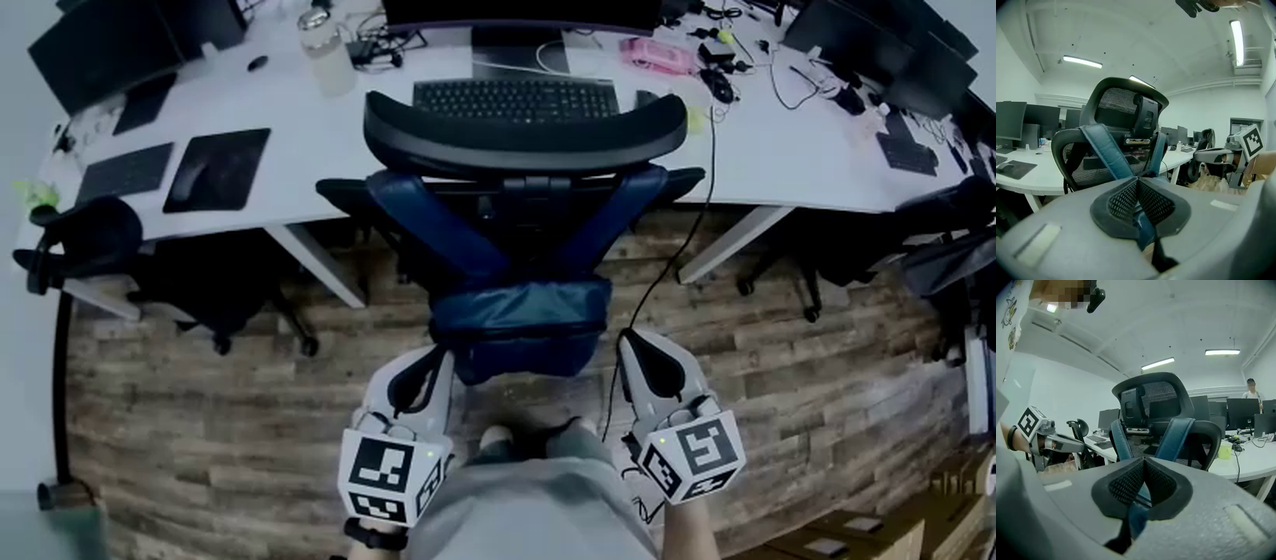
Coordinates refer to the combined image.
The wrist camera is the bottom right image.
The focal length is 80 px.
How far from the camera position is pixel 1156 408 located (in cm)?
26.4

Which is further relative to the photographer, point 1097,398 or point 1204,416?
point 1097,398

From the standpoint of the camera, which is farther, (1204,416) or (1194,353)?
(1194,353)

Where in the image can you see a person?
(1251, 391)

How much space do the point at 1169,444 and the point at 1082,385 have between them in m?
2.687

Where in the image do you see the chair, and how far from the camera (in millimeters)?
[1161, 417], 262 millimeters

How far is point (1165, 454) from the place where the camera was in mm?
212

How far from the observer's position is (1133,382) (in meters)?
0.254

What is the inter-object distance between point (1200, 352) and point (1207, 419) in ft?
9.801

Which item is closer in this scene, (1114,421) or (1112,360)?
(1114,421)

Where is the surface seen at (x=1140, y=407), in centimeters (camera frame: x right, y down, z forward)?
(1.2, -3.7, 24.3)

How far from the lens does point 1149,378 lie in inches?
8.94

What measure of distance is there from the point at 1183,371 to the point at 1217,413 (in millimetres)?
2792

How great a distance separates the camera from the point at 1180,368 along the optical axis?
263.7 cm

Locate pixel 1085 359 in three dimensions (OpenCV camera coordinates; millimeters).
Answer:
(-1657, -1893, 2091)

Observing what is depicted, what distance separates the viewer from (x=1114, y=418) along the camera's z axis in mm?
1204

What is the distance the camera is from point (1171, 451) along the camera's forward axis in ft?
0.668

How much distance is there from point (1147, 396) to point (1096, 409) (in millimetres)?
2540

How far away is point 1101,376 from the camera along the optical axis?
258.0 cm
